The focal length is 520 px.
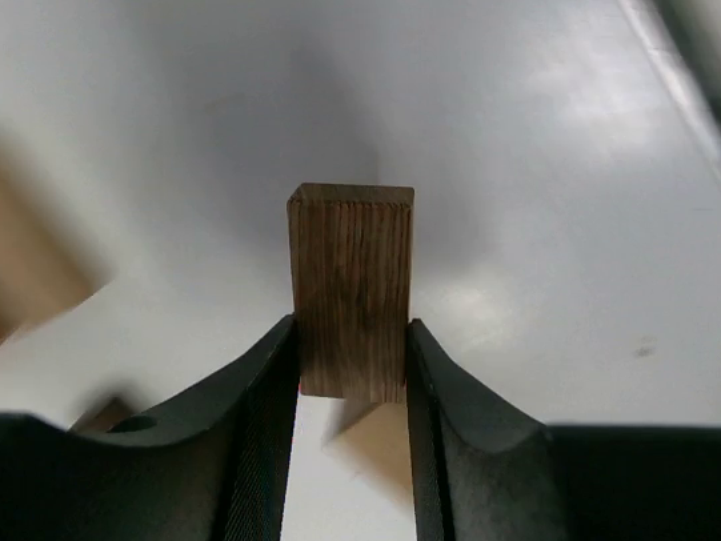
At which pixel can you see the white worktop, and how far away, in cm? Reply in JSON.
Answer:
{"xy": [549, 144], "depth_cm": 15.7}

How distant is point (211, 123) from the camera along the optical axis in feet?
0.548

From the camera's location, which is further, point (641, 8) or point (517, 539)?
point (641, 8)

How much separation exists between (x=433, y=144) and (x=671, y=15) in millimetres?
73

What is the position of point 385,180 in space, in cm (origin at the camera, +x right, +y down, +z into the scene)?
(0.8, -2.9, 16.8)

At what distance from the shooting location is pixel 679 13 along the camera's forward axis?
0.139 metres

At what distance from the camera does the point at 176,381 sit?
0.212 meters

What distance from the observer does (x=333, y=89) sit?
15.8 centimetres

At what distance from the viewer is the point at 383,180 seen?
16.8 cm

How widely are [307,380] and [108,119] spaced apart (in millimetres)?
108

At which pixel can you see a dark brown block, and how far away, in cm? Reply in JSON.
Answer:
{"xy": [352, 284], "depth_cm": 12.8}

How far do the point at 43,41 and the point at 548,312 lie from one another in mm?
186

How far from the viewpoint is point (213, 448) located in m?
0.072

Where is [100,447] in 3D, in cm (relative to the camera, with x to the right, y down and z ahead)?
(-2.1, 1.4, 4.3)

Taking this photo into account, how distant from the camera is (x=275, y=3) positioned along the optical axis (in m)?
0.151

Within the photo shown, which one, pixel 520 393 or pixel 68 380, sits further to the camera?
pixel 68 380

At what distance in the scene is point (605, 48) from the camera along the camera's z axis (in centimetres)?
14.4

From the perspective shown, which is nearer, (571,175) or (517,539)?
(517,539)

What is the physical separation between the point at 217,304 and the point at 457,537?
0.147 meters
